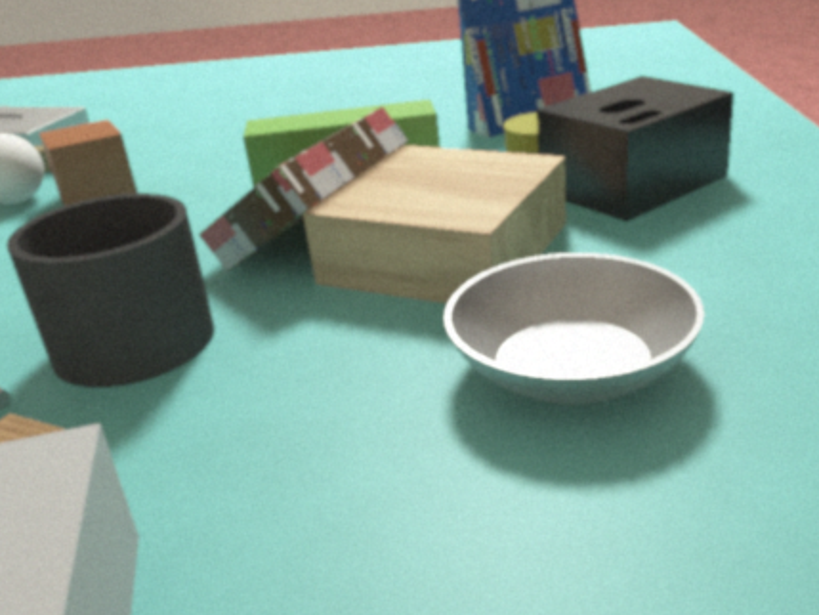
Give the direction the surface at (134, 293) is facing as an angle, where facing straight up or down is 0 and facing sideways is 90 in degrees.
90
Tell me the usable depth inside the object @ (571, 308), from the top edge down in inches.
0.9
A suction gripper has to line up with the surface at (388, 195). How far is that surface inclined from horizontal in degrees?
0
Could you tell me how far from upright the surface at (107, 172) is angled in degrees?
0
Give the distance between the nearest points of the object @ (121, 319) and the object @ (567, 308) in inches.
4.5
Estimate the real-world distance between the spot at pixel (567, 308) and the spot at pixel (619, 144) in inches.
4.8
